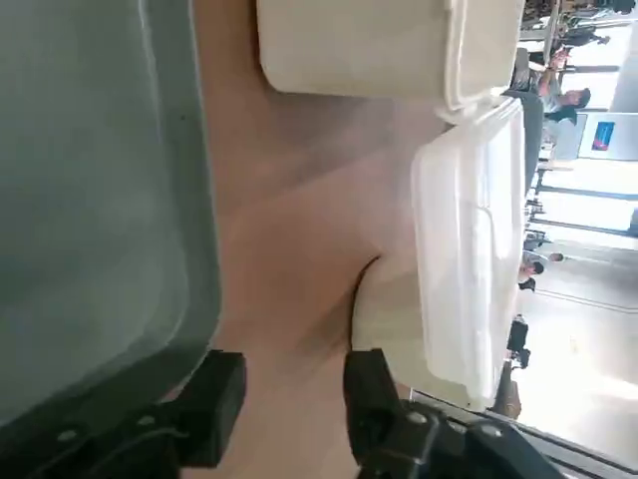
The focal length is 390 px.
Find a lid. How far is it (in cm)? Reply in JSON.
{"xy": [469, 172], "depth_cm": 17.3}
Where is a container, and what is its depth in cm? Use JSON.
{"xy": [444, 52], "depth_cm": 15.2}
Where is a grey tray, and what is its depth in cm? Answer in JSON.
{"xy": [110, 291], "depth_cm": 15.2}
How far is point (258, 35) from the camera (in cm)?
20.4
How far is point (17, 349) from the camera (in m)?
0.126
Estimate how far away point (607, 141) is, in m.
5.837
